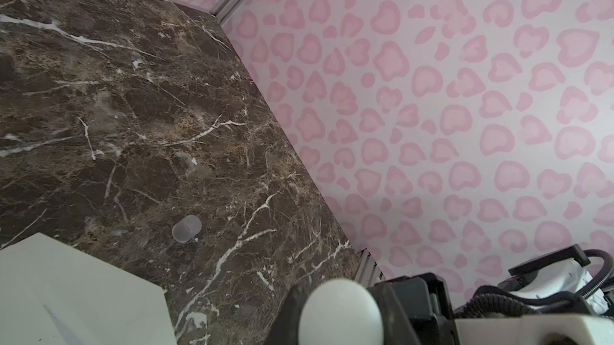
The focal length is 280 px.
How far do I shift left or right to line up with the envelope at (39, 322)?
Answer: 0.246m left
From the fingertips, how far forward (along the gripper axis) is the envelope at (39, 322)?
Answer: Approx. 0.083m
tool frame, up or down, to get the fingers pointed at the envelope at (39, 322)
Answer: Down
